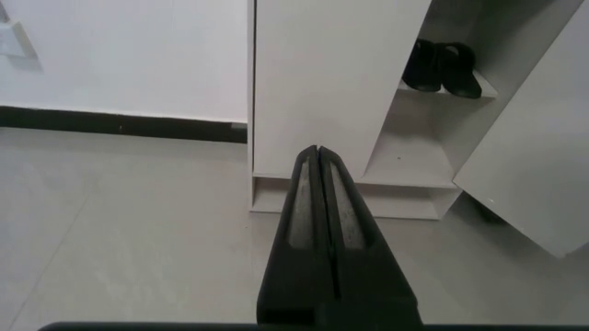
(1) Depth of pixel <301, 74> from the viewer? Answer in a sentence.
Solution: From the lens, pixel <301, 74> is about 47.0 cm away.
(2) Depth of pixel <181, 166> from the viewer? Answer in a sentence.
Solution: From the lens, pixel <181, 166> is about 81.0 cm away.
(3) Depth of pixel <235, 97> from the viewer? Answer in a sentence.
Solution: From the lens, pixel <235, 97> is about 80.6 cm away.
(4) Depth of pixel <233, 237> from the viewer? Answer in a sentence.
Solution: From the lens, pixel <233, 237> is about 68.4 cm away.
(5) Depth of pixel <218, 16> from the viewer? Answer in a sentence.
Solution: From the lens, pixel <218, 16> is about 66.4 cm away.
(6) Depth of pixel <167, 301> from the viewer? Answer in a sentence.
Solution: From the lens, pixel <167, 301> is about 57.7 cm away.
